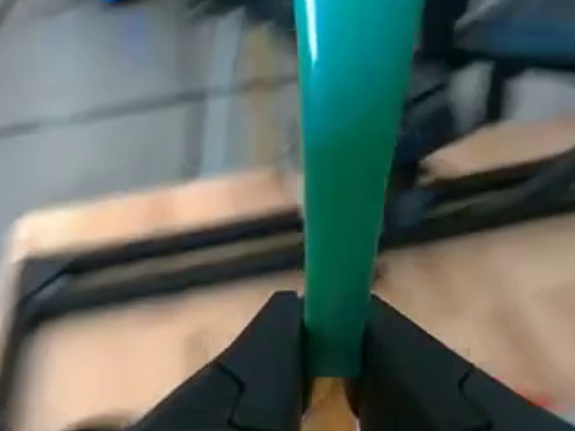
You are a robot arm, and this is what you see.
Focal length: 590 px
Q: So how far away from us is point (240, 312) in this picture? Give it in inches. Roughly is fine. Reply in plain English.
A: The range from the camera to point (240, 312) is 20 in.
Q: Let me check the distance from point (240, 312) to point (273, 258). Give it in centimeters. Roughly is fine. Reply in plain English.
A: The straight-line distance between point (240, 312) and point (273, 258) is 6 cm.
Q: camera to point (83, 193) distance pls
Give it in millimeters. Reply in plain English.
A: From where the picture was taken, point (83, 193) is about 2176 mm away.
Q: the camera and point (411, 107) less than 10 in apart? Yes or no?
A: No.
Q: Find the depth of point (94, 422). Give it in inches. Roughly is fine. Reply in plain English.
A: From the lens, point (94, 422) is about 17 in away.
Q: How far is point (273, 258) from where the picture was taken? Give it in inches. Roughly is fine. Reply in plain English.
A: The range from the camera to point (273, 258) is 22 in.
